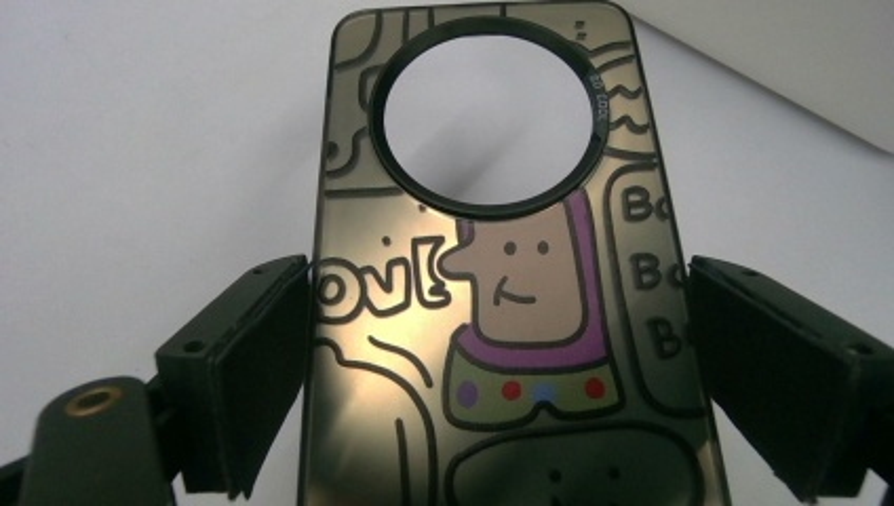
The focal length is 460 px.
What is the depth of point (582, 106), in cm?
18.6
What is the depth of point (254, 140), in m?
0.182
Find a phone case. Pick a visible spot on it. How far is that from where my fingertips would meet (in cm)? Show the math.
Where the fingertips would meet: pixel (486, 283), depth ≈ 11.4 cm
Phone case: pixel (504, 391), depth ≈ 7.9 cm
Forward = object depth - fingertip depth = 7.9 - 11.4 = -3.5 cm
Right of the fingertips ≈ 0.0 cm
Down from the fingertips ≈ 1.6 cm
Straight-line distance = √(forward² + right² + down²) = √((-3.5)² + 0.0² + 1.6²) = 3.8 cm
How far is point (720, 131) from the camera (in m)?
0.181
